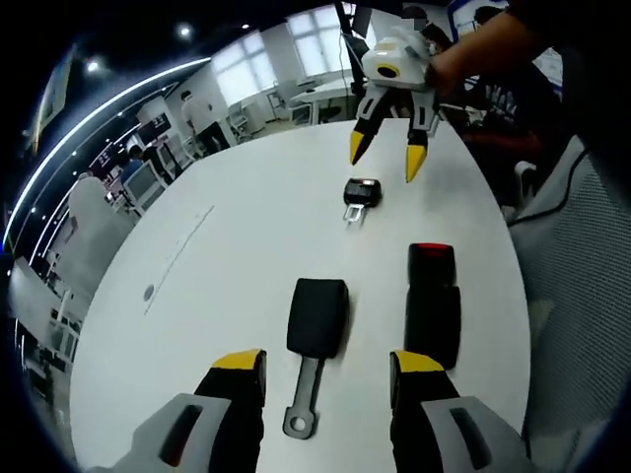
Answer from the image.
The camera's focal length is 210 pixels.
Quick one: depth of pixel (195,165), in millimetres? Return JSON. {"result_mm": 759}
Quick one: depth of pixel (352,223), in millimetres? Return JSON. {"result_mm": 274}
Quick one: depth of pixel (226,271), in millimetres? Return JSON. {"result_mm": 272}
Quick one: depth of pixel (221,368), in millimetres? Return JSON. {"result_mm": 78}
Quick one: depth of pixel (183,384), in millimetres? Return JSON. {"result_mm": 171}
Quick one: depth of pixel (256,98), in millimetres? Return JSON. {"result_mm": 3405}
